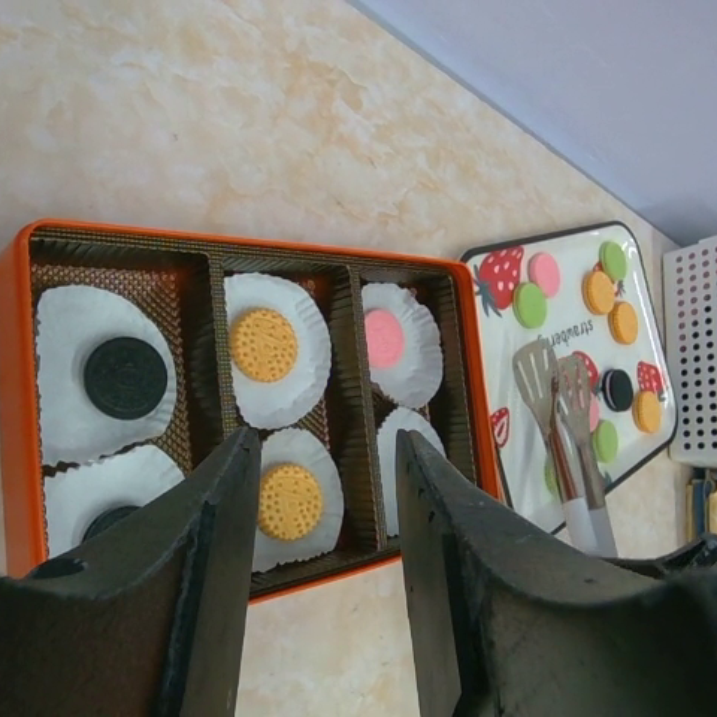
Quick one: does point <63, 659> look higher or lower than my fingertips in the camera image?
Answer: Point <63, 659> is lower in the camera image.
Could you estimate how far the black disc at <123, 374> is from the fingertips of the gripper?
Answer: The black disc at <123, 374> is 23.5 cm away.
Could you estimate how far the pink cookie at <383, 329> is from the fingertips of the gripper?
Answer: The pink cookie at <383, 329> is 34.1 cm away.
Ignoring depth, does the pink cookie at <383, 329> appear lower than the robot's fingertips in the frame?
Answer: No.
